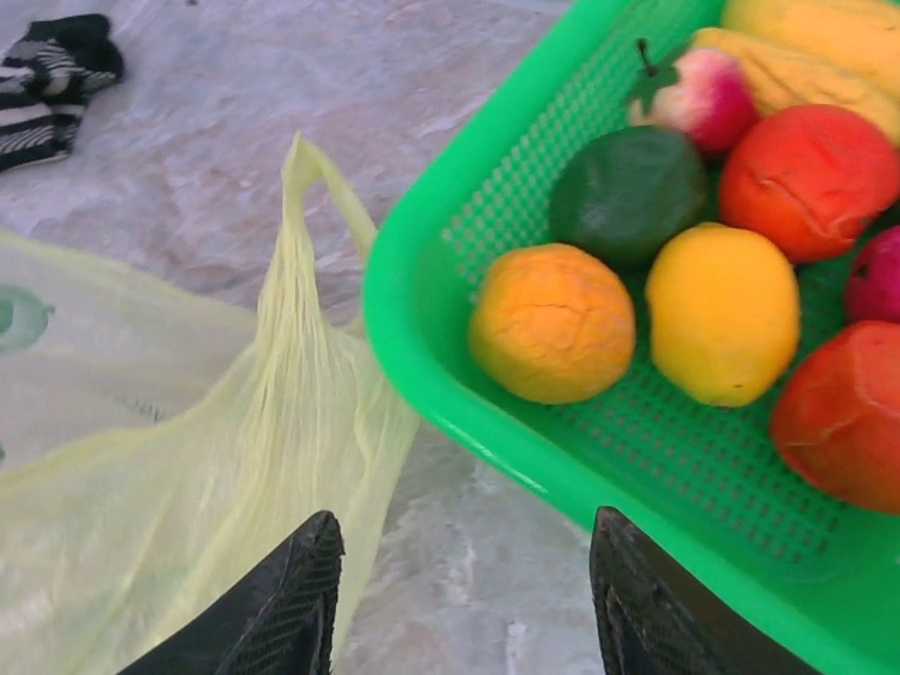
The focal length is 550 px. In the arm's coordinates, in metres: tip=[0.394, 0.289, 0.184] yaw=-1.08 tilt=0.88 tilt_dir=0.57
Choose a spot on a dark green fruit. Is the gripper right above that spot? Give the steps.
Dark green fruit: pixel (633, 189)
Spot straight below the gripper: (504, 568)
Offset right in the image: about 0.068 m
Offset up in the image: about 0.157 m
Image right, in the arm's axes = (cos(yaw), sin(yaw)) = (cos(-1.08), sin(-1.08)) = (0.471, -0.882)
Image up, in the arm's axes = (-sin(yaw), cos(yaw)) = (0.882, 0.471)
Move = offset right * image right + offset up * image up = 0.068 * (0.471, -0.882) + 0.157 * (0.882, 0.471) = (0.171, 0.014) m
Target = tip + move = (0.394, 0.289) + (0.171, 0.014) = (0.565, 0.303) m
Length of the move = sqrt(0.171^2 + 0.014^2) = 0.172 m
Lined up (within 0.02 m)? 0.172 >= 0.02, so no
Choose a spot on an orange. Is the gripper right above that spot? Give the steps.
Orange: pixel (551, 329)
Spot straight below the gripper: (504, 568)
Offset right in the image: about 0.026 m
Offset up in the image: about 0.086 m
Image right, in the arm's axes = (cos(yaw), sin(yaw)) = (cos(-1.08), sin(-1.08)) = (0.471, -0.882)
Image up, in the arm's axes = (-sin(yaw), cos(yaw)) = (0.882, 0.471)
Move = offset right * image right + offset up * image up = 0.026 * (0.471, -0.882) + 0.086 * (0.882, 0.471) = (0.088, 0.018) m
Target = tip + move = (0.394, 0.289) + (0.088, 0.018) = (0.482, 0.307) m
Length of the move = sqrt(0.088^2 + 0.018^2) = 0.090 m
Lined up (within 0.02 m)? 0.090 >= 0.02, so no
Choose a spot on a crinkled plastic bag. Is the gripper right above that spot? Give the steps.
Crinkled plastic bag: pixel (189, 443)
Spot straight below the gripper: (504, 568)
Offset right in the image: about -0.150 m
Offset up in the image: about 0.056 m
Image right, in the arm's axes = (cos(yaw), sin(yaw)) = (cos(-1.08), sin(-1.08)) = (0.471, -0.882)
Image up, in the arm's axes = (-sin(yaw), cos(yaw)) = (0.882, 0.471)
Move = offset right * image right + offset up * image up = -0.150 * (0.471, -0.882) + 0.056 * (0.882, 0.471) = (-0.021, 0.159) m
Target = tip + move = (0.394, 0.289) + (-0.021, 0.159) = (0.373, 0.448) m
Length of the move = sqrt((-0.021)^2 + 0.159^2) = 0.160 m
Lined up (within 0.02 m)? 0.160 >= 0.02, so no
